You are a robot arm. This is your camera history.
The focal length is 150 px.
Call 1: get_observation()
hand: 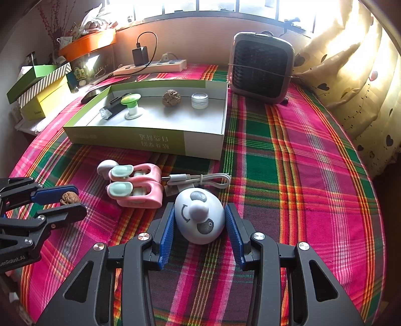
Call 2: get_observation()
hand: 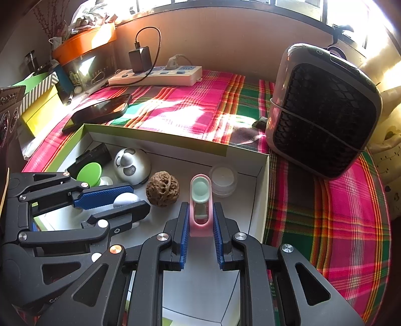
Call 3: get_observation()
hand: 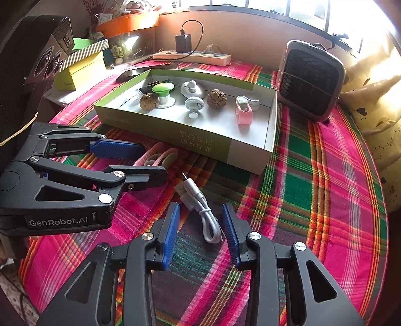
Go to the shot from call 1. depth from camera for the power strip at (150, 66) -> 384 millimetres
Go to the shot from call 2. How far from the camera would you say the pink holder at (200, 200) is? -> 113 millimetres
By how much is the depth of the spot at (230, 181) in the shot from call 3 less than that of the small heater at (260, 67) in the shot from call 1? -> 63 millimetres
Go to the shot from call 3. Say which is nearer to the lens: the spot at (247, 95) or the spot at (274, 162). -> The spot at (274, 162)
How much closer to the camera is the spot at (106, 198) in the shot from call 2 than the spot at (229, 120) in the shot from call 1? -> 98 millimetres
